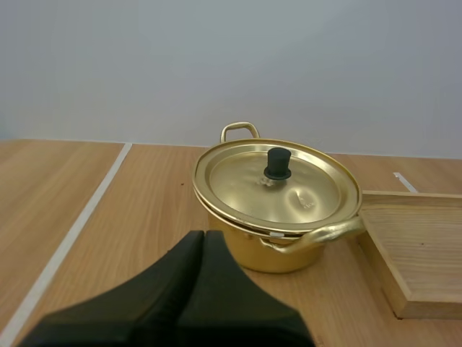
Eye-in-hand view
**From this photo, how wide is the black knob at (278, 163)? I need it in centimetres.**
2.0 centimetres

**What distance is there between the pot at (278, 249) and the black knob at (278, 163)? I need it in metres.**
0.083 metres

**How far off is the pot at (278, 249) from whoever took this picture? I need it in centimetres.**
22.8 centimetres

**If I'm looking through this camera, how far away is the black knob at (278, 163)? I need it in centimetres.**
27.3 centimetres

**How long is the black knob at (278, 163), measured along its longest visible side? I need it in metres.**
0.032 metres

